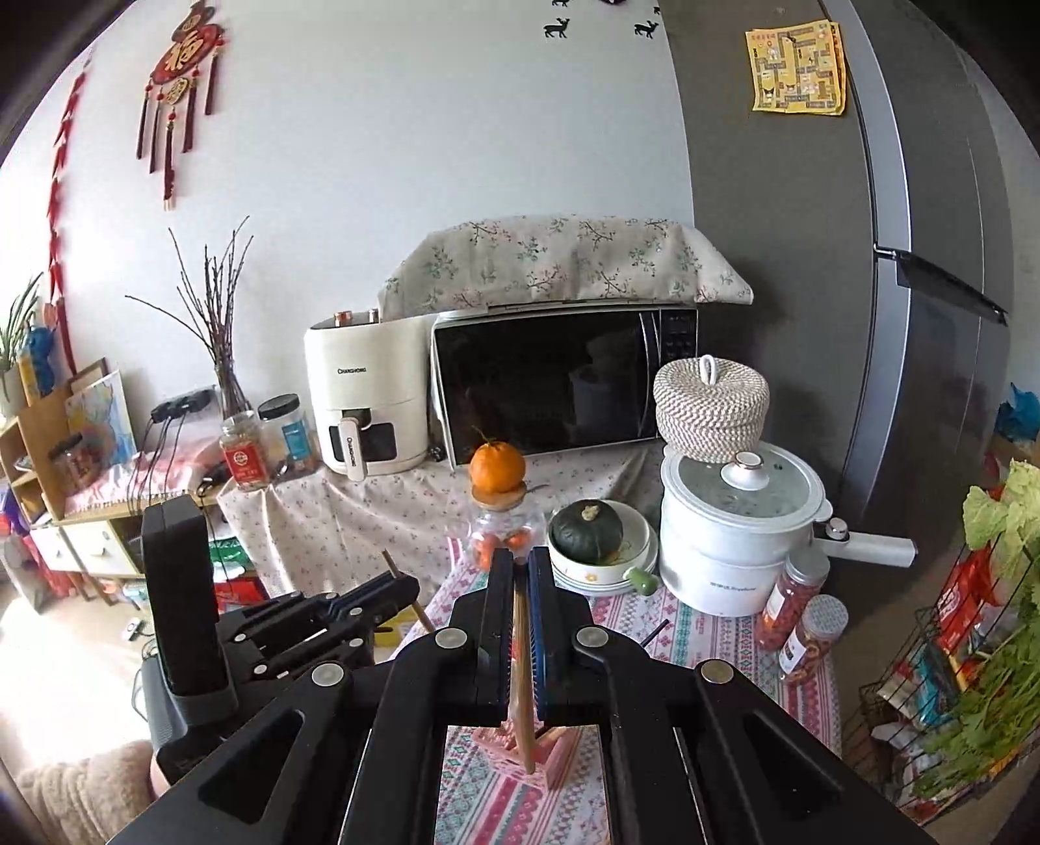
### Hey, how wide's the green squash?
101 millimeters

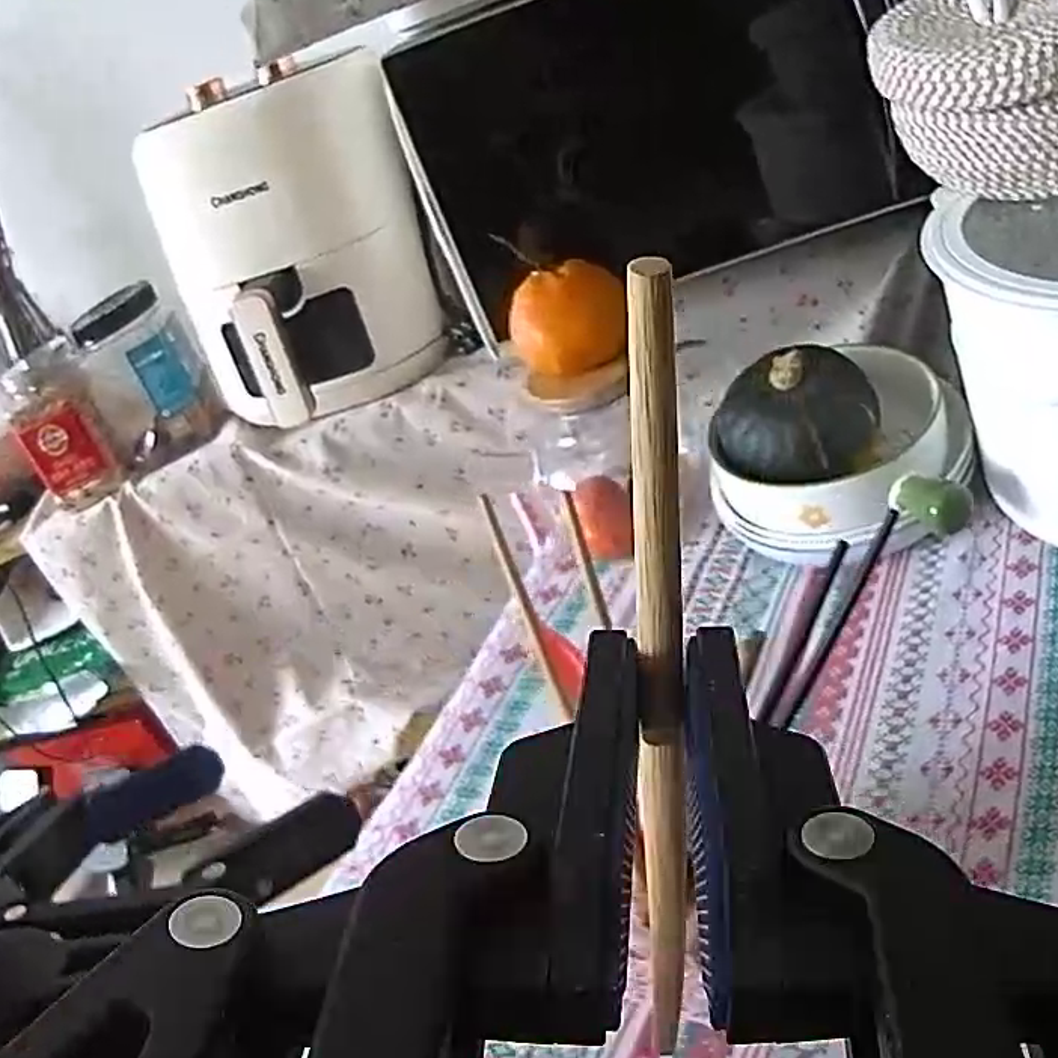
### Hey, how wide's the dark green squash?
99 millimeters

